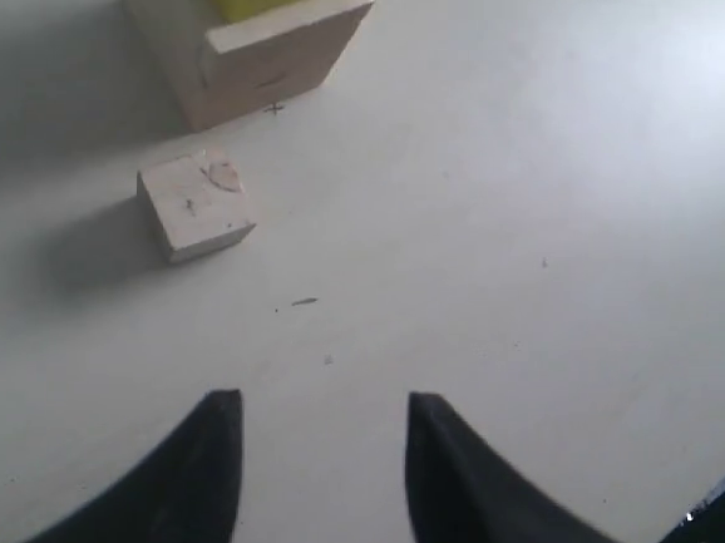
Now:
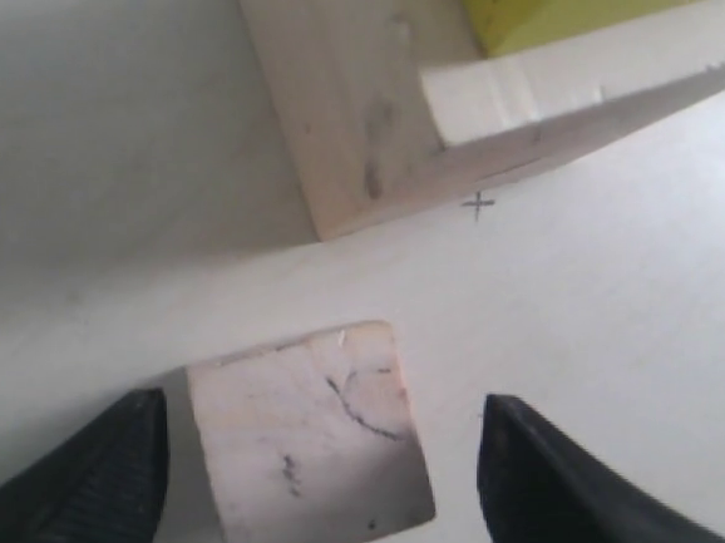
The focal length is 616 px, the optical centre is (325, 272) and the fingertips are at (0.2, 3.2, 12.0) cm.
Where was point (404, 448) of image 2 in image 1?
[238, 195]
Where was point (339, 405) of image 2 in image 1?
[207, 179]
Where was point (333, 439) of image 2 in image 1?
[206, 193]
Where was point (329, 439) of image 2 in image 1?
[205, 193]
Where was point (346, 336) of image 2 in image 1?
[206, 151]
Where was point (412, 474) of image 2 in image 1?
[243, 205]
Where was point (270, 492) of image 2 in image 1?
[183, 214]
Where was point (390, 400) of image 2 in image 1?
[229, 176]
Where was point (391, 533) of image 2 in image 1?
[241, 234]
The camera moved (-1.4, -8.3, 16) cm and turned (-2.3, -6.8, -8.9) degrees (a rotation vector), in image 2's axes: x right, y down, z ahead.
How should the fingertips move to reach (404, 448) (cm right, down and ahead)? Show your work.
Same point in image 1: (238, 195)
Lens distortion: small
With the camera's turn undone = (238, 195) rotated by (2.3, 6.8, 8.9) degrees = (326, 164)
Shift in y = 164 - 448 = -284 px
Pixels from centre = 164 - 272 = -108 px
Depth = (focal length * move down - pixels from centre * move ahead) / shift = (616 * (-8.3) - (-108) * 16) / (-284) = (-5112.8 - (-1728)) / (-284) = -3384.8 / (-284) = 11.9 cm
Right of the camera = (x - centre x) * depth / focal length = (404 - 325) * 11.9 / 616 = 1.5 cm
Down from the camera = (y - centre y) * depth / focal length = (448 - 272) * 11.9 / 616 = 3.4 cm
From the fingertips = (right, down, depth) - fingertips = (1.5, 3.4, 11.9) - (0.2, 3.2, 12.0) = (1.3, 0.2, -0.1) cm
Between the fingers? yes
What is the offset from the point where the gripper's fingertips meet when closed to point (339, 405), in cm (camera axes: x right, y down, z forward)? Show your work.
Same point in image 1: (207, 179)
Lens distortion: small
With the camera's turn undone = (207, 179) rotated by (2.3, 6.8, 8.9) degrees = (298, 144)
Shift in y = 144 - 405 = -261 px
Pixels from centre = 144 - 272 = -128 px
Depth = (focal length * move down - pixels from centre * move ahead) / shift = (616 * (-8.3) - (-128) * 16) / (-261) = (-5112.8 - (-2048)) / (-261) = -3064.8 / (-261) = 11.7 cm
Right of the camera = (x - centre x) * depth / focal length = (339 - 325) * 11.7 / 616 = 0.3 cm
Down from the camera = (y - centre y) * depth / focal length = (405 - 272) * 11.7 / 616 = 2.5 cm
From the fingertips = (right, down, depth) - fingertips = (0.3, 2.5, 11.7) - (0.2, 3.2, 12.0) = (0.1, -0.7, -0.3) cm
Between the fingers? yes
